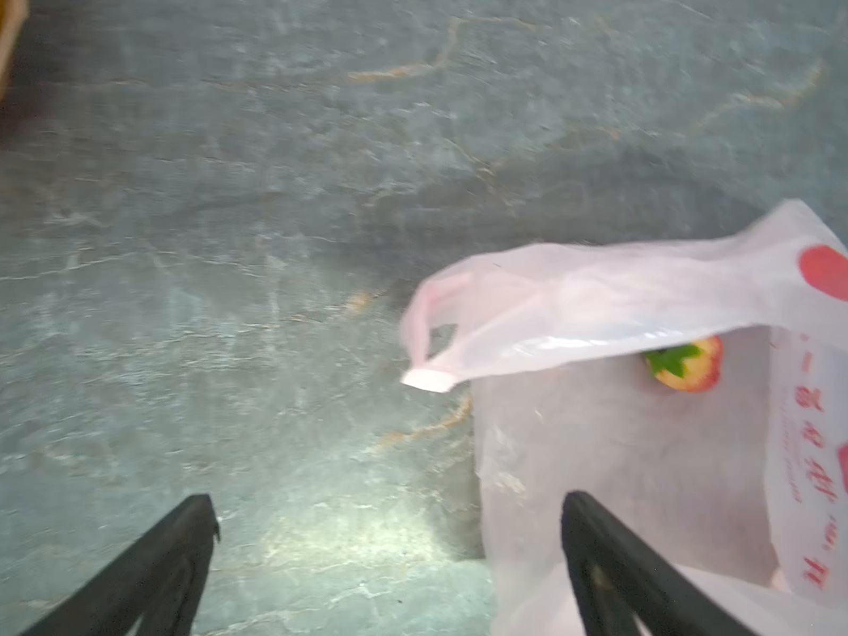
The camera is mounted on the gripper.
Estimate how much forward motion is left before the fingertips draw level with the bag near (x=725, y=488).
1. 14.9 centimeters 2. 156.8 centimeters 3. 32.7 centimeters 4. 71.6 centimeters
1.

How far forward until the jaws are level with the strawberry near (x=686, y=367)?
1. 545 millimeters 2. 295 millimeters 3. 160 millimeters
3.

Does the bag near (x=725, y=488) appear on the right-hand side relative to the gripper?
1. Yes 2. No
1.

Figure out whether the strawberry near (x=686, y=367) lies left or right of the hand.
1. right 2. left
1.

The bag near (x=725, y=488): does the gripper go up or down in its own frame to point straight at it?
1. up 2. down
2.

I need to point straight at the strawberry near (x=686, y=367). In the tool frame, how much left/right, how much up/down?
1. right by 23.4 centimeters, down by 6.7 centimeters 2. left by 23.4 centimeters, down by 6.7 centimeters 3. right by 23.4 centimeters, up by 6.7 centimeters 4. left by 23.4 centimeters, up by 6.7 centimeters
1.

